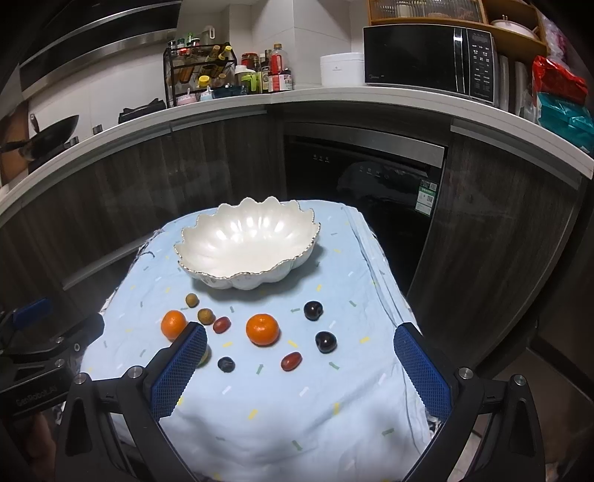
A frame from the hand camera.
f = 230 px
What's the camera depth reading for the spot at (x=211, y=365) in meters? 0.273 metres.
Please compute the straight-line distance between the spot at (x=108, y=301) and the spot at (x=339, y=128). (Unit: meters) 0.737 metres.
Need depth of the spot at (x=220, y=157) from the camera. (Unit: meters) 0.716 metres.
Which sits further from the lens, the spot at (x=341, y=334) or the spot at (x=339, y=128)? The spot at (x=339, y=128).
Estimate how far from the lens the spot at (x=479, y=145) is. (Unit: meters) 0.305 metres.
What is the direct line distance between the spot at (x=211, y=365) and the spot at (x=265, y=304) in meters? 0.133 metres.
